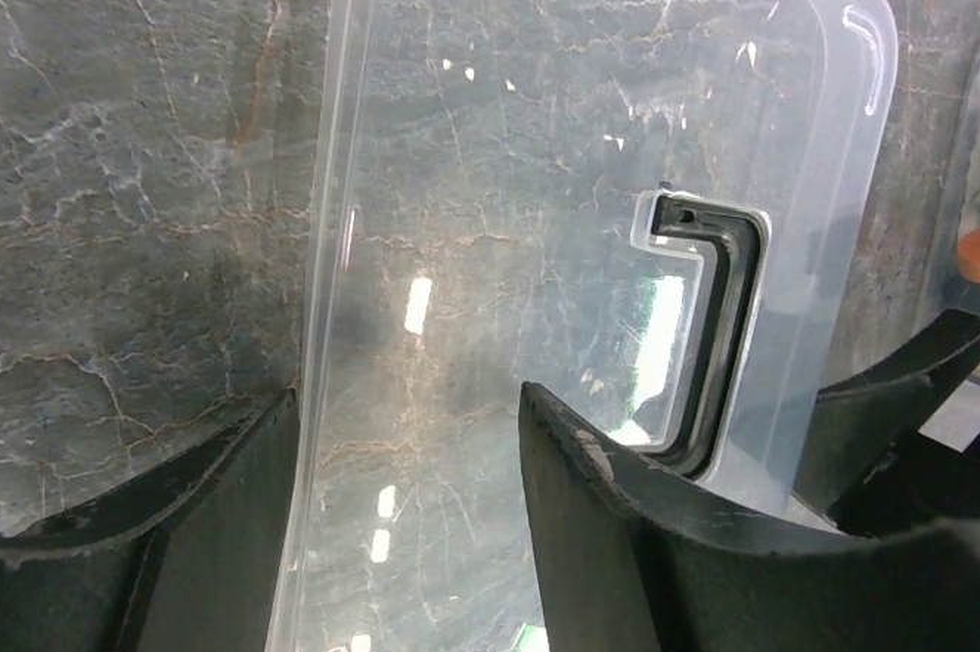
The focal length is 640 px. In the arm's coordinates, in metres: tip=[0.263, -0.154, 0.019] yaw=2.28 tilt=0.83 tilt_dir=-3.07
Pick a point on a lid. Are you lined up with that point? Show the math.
Lid: at (539, 89)
Where the gripper would land, going straight down: (367, 379)
Gap right in the picture ≈ 0.054 m
Gap up in the picture ≈ 0.072 m
Picture right, in the arm's axes = (cos(yaw), sin(yaw)) = (cos(2.28), sin(2.28)) = (-0.651, 0.759)
Picture up, in the arm's axes = (-sin(yaw), cos(yaw)) = (-0.759, -0.651)
Move = gap right * picture right + gap up * picture up = 0.054 * (-0.651, 0.759) + 0.072 * (-0.759, -0.651) = (-0.090, -0.006) m
Target = tip + move = (0.263, -0.154) + (-0.090, -0.006) = (0.173, -0.160) m
Length of the move = sqrt((-0.090)^2 + (-0.006)^2) = 0.090 m
Lined up (within 0.02 m)? 0.090 >= 0.02, so no
